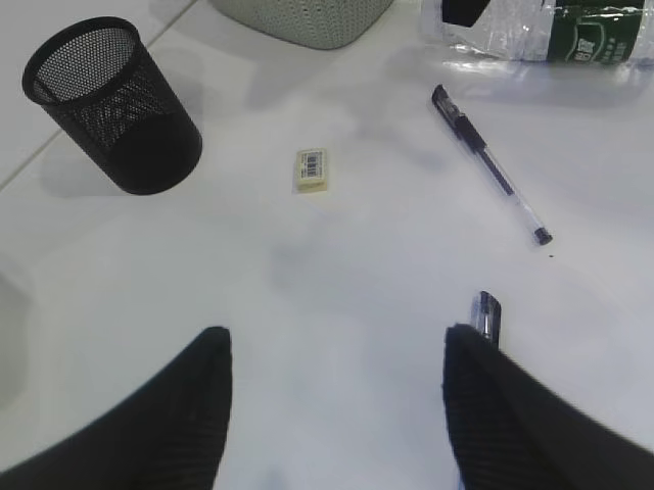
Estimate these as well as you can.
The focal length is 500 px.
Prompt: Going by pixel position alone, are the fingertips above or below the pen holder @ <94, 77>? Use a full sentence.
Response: In the photo, the fingertips are below the pen holder @ <94, 77>.

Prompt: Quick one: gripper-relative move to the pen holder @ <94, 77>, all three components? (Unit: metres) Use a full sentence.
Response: The move is 0.179 metres left, 0.043 metres up and 0.292 metres forward.

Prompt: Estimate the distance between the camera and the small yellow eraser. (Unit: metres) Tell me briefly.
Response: Around 0.379 metres.

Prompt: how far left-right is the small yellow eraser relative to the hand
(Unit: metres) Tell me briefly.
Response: 0.016 metres left.

